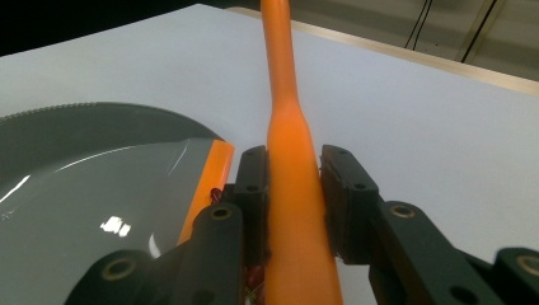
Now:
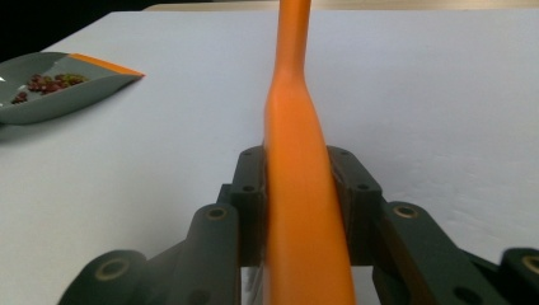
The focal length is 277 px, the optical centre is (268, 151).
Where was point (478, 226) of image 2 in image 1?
out of view
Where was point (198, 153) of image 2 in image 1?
hidden
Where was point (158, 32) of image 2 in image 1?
[254, 41]
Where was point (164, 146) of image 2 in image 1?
hidden
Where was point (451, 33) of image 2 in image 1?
out of view
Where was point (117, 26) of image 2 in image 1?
[205, 20]
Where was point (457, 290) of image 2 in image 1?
on the gripper
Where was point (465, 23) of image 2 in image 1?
out of view
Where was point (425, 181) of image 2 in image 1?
out of view
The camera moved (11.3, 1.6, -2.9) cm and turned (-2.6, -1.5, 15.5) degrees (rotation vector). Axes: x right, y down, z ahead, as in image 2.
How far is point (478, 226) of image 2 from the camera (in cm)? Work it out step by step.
Same point in image 1: out of view, so can't triangulate
Depth by eye ≈ 13.2 cm
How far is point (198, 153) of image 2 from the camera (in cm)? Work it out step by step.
Same point in image 1: hidden, so can't triangulate
Depth by eye ≈ 20.7 cm
